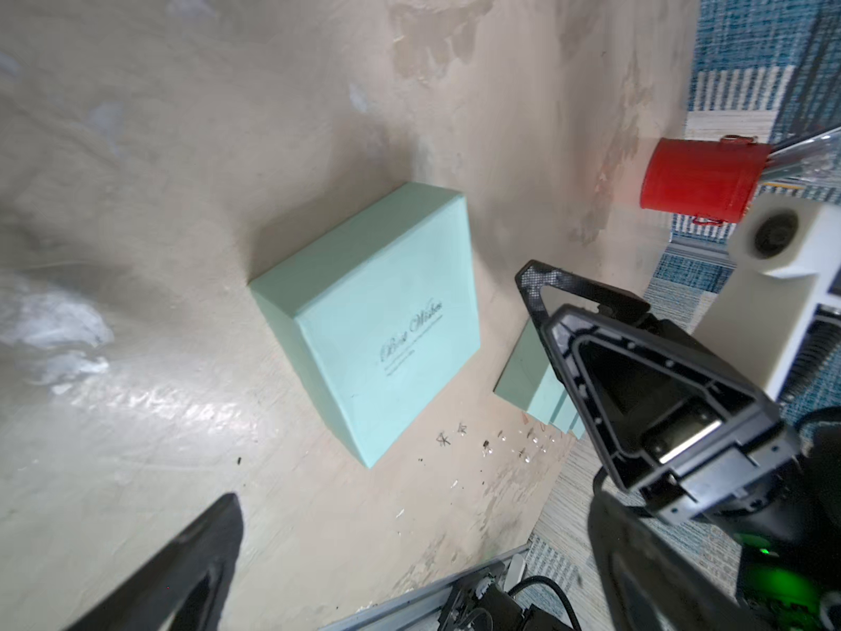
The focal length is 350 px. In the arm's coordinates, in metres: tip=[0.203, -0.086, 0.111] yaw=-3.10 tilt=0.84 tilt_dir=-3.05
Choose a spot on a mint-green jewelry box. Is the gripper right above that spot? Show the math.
Mint-green jewelry box: pixel (369, 301)
Where the gripper would land: (271, 379)
Offset right in the image ≈ 0.026 m
Offset up in the image ≈ 0.033 m
Image right, in the arm's axes = (cos(yaw), sin(yaw)) = (cos(-3.10), sin(-3.10)) = (-0.999, -0.042)
Image up, in the arm's axes = (-sin(yaw), cos(yaw)) = (0.042, -0.999)
Move = offset right × image right + offset up × image up = 0.026 × (-0.999, -0.042) + 0.033 × (0.042, -0.999) = (-0.025, -0.034) m
Target = tip + move = (0.203, -0.086) + (-0.025, -0.034) = (0.178, -0.120) m
Length of the move = √((-0.025)² + (-0.034)²) = 0.042 m
Lined up (within 0.02 m)? 0.042 ≥ 0.02, so no
